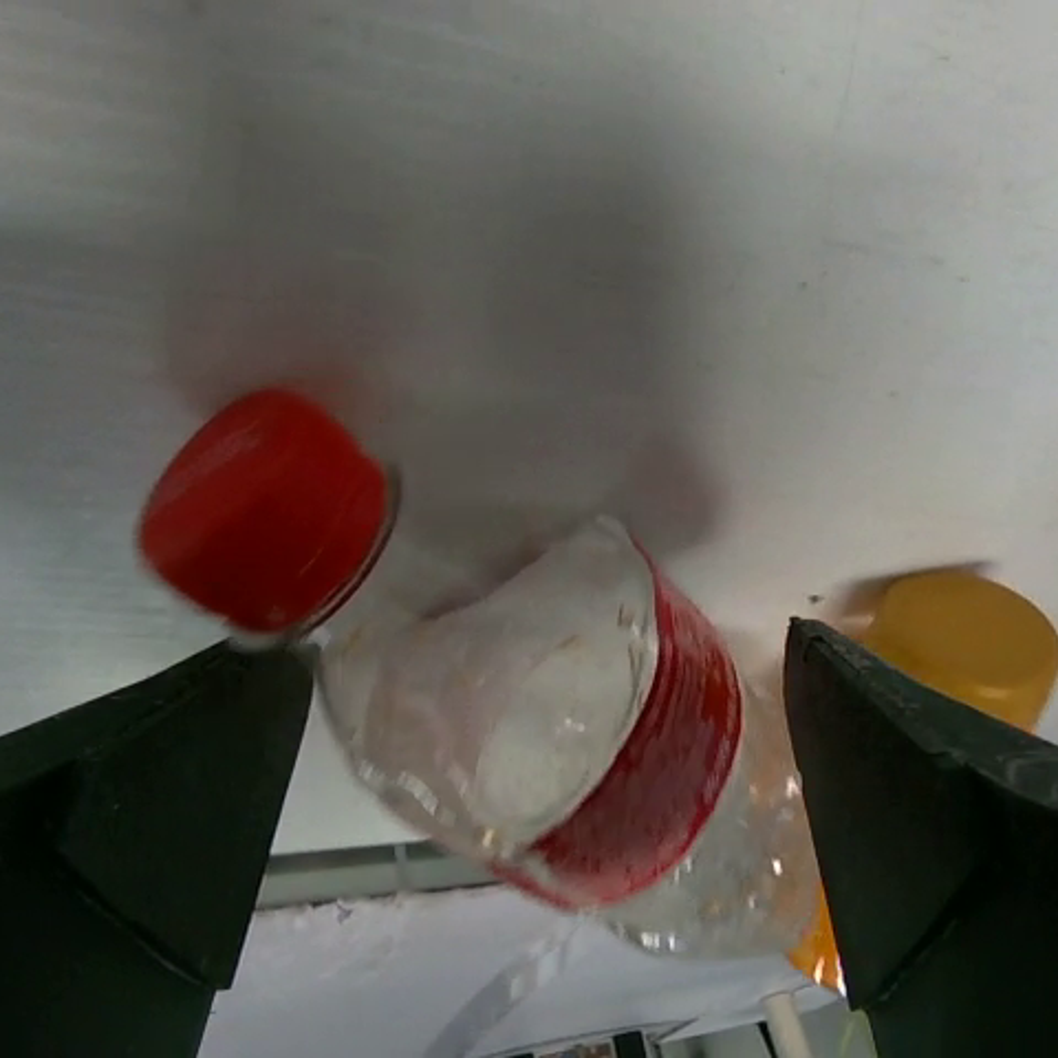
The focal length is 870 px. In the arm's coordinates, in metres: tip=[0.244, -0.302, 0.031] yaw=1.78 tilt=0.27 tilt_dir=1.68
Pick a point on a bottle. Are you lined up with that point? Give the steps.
Bottle: at (554, 717)
Where the gripper would land: (543, 634)
Offset right in the picture ≈ -0.003 m
Offset up in the picture ≈ 0.011 m, after correcting for the viewing angle (in raw pixels, the point is below the landing spot)
Picture right, in the arm's axes = (cos(yaw), sin(yaw)) = (cos(1.78), sin(1.78)) = (-0.208, 0.978)
Picture up, in the arm's axes = (-sin(yaw), cos(yaw)) = (-0.978, -0.208)
Move = offset right * picture right + offset up * picture up = -0.003 * (-0.208, 0.978) + 0.011 * (-0.978, -0.208) = (-0.010, -0.005) m
Target = tip + move = (0.244, -0.302) + (-0.010, -0.005) = (0.234, -0.307) m
Length of the move = sqrt((-0.010)^2 + (-0.005)^2) = 0.011 m
Lined up (within 0.02 m)? 0.011 < 0.02, so yes
